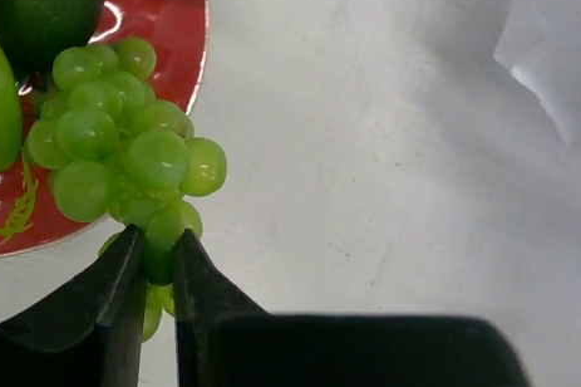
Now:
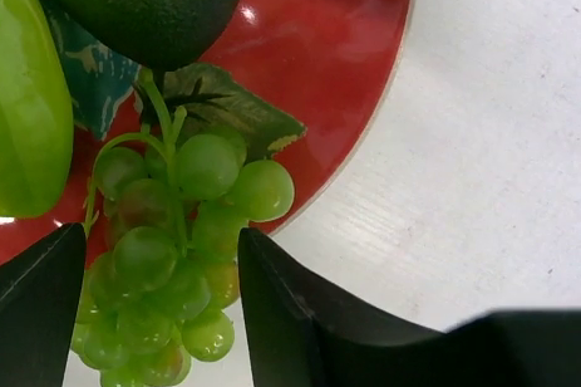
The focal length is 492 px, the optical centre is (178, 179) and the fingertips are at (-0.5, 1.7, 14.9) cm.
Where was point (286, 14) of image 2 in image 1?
[128, 12]
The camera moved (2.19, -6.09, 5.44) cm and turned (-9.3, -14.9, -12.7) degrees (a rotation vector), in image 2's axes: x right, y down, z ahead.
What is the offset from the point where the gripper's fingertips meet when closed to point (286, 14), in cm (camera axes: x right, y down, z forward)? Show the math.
Match in image 1: (128, 12)
Lens distortion: small
Corrected for the turn = (128, 12) rotated by (9.3, 14.9, 12.7) degrees = (308, -80)
Parallax in y = -80 − 14 = -94 px
Pixels from centre = -80 − 179 = -259 px
Depth = (focal length × move down − pixels from centre × move ahead) / parallax = (492 × (-6.09) − (-259) × 5.44) / (-94) = (-2996.28 − (-1408.96)) / (-94) = -1587.32 / (-94) = 16.9 cm
Right of the camera = (x − centre x) × depth / focal length = (286 − 178) × 16.9 / 492 = 3.7 cm
Down from the camera = (y − centre y) × depth / focal length = (14 − 179) × 16.9 / 492 = -5.7 cm
Offset = (right, down, depth) − fingertips = (3.7, -5.7, 16.9) − (-0.5, 1.7, 14.9) = (4.2, -7.4, 2.0) cm
Between the fingers? no
